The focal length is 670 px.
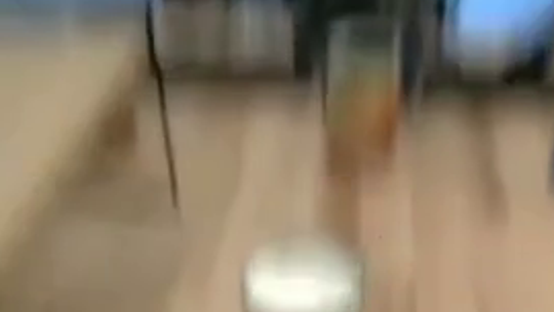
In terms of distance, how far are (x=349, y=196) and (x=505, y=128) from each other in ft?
0.601

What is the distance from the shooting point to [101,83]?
394mm

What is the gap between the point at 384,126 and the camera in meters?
0.567

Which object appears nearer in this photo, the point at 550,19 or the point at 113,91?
the point at 113,91

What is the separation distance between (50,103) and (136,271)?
0.500ft

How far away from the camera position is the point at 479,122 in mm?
626

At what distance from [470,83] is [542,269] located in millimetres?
270

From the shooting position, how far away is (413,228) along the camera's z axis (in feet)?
1.658

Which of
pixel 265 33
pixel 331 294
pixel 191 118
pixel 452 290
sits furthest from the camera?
pixel 265 33

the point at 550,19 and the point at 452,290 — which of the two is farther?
the point at 550,19

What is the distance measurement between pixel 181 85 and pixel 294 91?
112 mm

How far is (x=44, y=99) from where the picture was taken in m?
0.377

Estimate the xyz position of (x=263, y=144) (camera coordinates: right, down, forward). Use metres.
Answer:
(-0.010, -0.009, 0.601)

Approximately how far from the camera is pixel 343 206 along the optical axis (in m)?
0.531

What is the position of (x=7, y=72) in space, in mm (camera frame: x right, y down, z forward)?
(-149, -45, 400)

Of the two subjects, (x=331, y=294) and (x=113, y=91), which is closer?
(x=331, y=294)

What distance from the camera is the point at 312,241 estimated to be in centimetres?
49.8

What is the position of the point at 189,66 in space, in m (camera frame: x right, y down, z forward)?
(-0.086, -0.089, 0.713)

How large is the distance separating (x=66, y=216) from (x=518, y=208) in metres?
0.356

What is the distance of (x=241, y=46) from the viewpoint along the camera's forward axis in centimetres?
73.3

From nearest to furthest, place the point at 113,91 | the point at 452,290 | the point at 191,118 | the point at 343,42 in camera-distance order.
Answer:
the point at 113,91
the point at 452,290
the point at 343,42
the point at 191,118

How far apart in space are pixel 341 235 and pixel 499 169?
0.538 feet

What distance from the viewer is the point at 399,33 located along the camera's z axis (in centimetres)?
53.9
